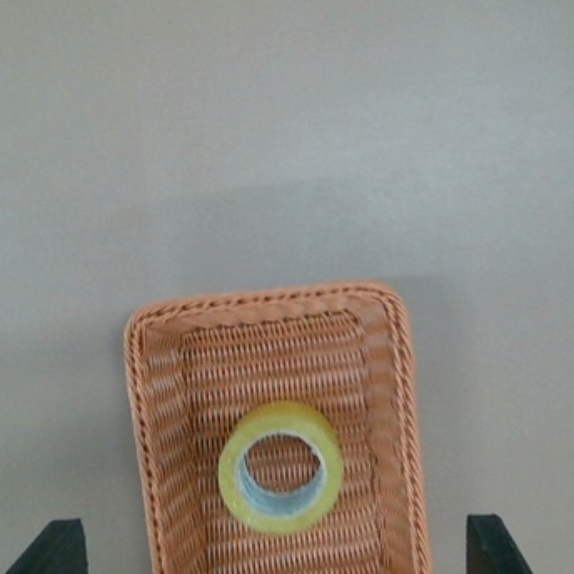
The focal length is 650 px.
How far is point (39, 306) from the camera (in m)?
0.601
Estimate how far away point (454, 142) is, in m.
0.588
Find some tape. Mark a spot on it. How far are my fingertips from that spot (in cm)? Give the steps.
Where the fingertips would meet: pixel (277, 528), depth ≈ 16.4 cm
Tape: pixel (269, 511), depth ≈ 58.5 cm
Forward = object depth − fingertip depth = 58.5 − 16.4 = 42.1 cm
Right of the fingertips ≈ -3.5 cm
Down from the fingertips ≈ 13.8 cm
Distance = √(forward² + right² + down²) = √(42.1² + (-3.5)² + 13.8²) = 44.4 cm
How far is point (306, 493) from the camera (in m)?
0.595
